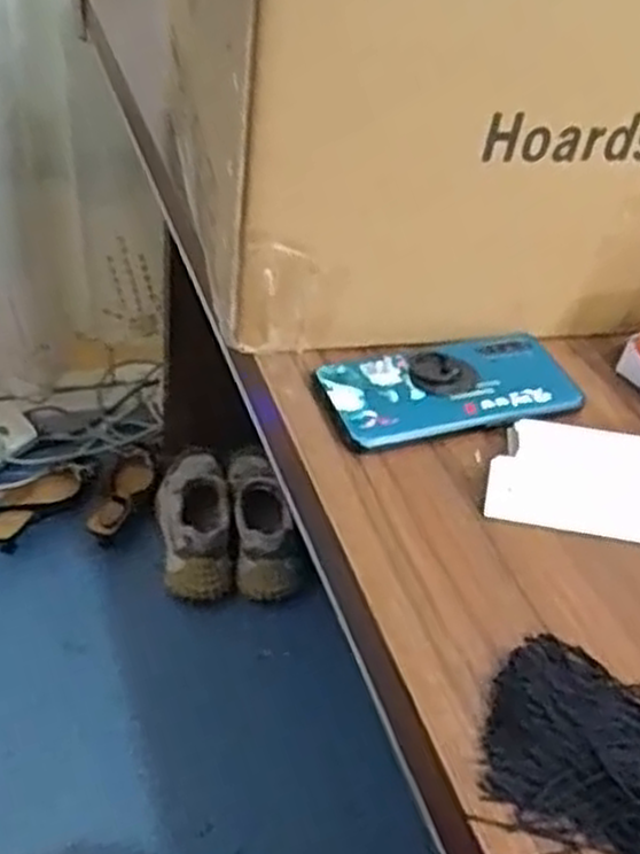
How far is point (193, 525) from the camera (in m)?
1.37
